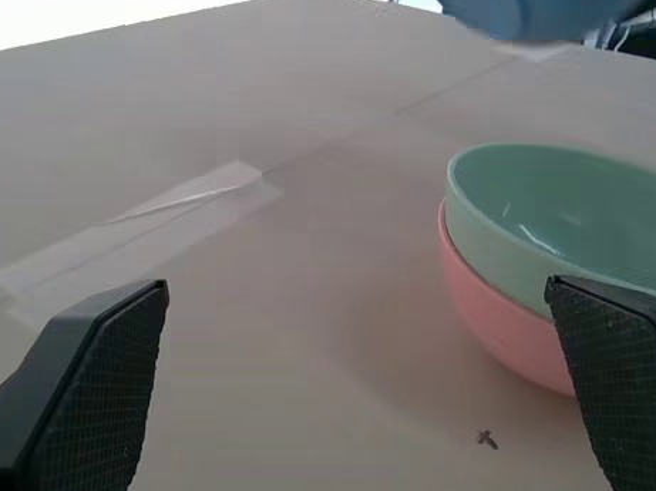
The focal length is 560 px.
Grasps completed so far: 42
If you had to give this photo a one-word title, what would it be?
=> Bowls
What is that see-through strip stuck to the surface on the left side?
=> A piece of clear tape
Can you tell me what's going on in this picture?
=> A gripper's two dark, textured fingers are open over a pale surface, with a green bowl stacked in a pink one on the right.
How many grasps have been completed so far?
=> So far, 42 grasps have been completed.
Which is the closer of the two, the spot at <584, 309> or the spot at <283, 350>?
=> The spot at <584, 309>.
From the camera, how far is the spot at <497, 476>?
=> 22.9 centimeters.
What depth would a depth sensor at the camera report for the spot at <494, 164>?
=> 29.8 centimeters.
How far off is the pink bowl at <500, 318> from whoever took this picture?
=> 23.8 centimeters.
